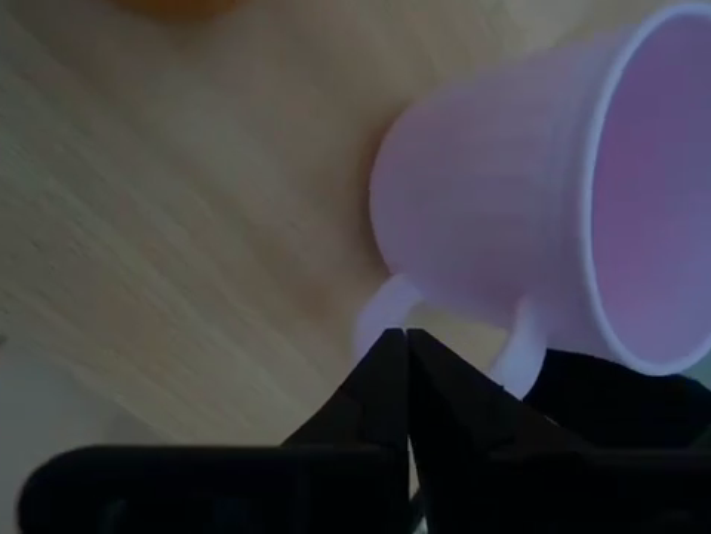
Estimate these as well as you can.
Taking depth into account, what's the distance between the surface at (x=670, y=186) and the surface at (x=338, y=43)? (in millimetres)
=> 121 mm
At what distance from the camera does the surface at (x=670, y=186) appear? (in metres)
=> 0.153 m
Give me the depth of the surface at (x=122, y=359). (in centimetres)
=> 14.9 cm
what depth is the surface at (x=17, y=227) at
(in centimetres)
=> 13.0 cm
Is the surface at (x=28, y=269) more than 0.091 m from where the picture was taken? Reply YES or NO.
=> YES
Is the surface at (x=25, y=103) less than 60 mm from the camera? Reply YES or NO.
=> NO
